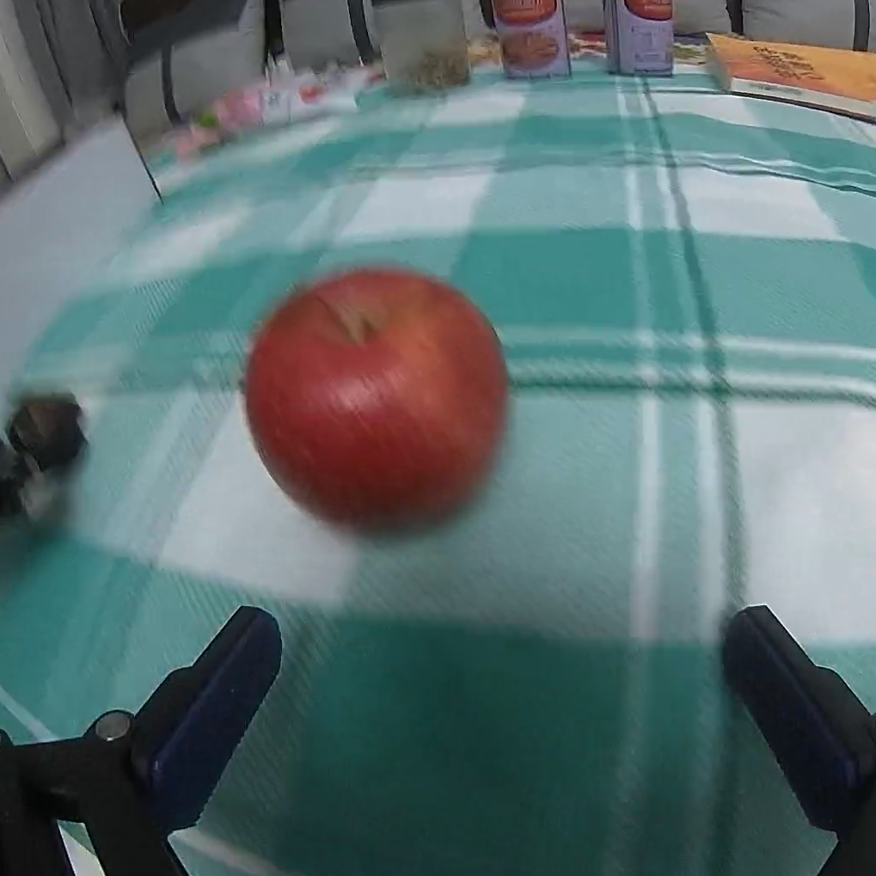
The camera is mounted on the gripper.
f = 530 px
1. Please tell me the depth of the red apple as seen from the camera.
approximately 104 millimetres
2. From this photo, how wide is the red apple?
approximately 62 millimetres
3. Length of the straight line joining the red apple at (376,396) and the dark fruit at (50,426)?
approximately 174 millimetres
